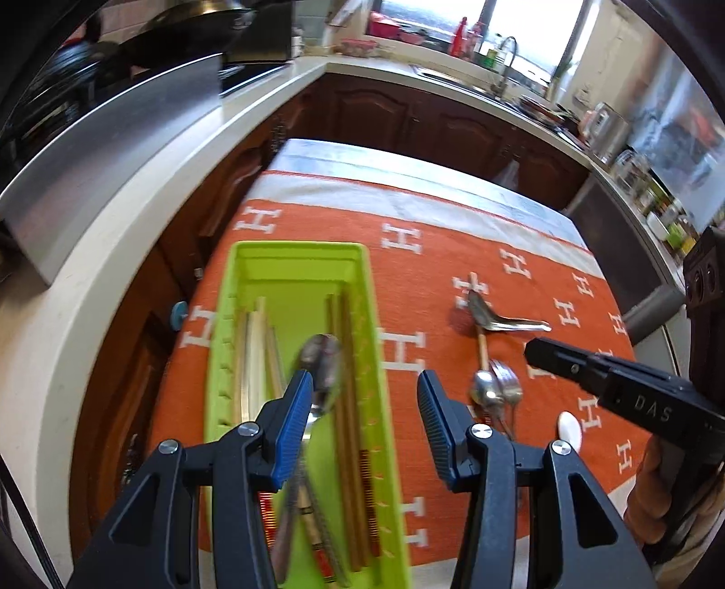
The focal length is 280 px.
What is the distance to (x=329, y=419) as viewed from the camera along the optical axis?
0.661 ft

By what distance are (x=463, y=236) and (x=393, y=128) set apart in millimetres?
689

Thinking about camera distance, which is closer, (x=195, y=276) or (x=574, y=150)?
(x=195, y=276)

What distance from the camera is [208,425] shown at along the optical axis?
5.56 inches

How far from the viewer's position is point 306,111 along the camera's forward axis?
659 millimetres

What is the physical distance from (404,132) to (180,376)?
96.0cm

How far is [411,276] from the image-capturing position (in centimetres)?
29.8

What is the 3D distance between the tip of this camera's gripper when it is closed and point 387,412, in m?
0.05

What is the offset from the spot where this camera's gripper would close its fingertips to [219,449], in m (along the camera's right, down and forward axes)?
(-0.040, 0.006, -0.065)

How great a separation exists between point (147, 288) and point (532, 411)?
0.41 meters

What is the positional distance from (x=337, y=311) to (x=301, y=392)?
155 millimetres

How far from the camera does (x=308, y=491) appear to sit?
0.17 meters

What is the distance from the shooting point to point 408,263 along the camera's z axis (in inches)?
12.14

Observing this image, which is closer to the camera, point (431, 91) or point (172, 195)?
point (172, 195)

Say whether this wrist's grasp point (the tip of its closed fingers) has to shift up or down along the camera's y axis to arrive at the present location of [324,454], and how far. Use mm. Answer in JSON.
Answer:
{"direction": "down", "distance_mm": 74}

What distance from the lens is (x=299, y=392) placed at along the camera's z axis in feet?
0.33

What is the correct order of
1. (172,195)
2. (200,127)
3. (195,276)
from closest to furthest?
1. (172,195)
2. (200,127)
3. (195,276)

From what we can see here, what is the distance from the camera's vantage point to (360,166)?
41.7cm

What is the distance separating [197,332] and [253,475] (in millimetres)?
194

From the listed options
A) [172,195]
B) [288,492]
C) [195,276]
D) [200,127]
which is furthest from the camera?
[195,276]

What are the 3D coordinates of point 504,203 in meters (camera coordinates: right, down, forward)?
(0.272, -0.198, 0.454)

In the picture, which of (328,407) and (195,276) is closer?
(328,407)

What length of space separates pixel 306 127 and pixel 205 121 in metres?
0.57

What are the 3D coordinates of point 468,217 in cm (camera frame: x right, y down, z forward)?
(16.3, -13.8, 38.6)

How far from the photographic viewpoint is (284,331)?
0.766 ft

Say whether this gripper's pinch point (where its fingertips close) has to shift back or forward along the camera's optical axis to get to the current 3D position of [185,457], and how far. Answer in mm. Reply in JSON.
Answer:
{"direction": "back", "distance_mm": 68}

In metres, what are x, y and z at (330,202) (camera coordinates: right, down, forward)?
(-0.040, -0.137, 0.342)
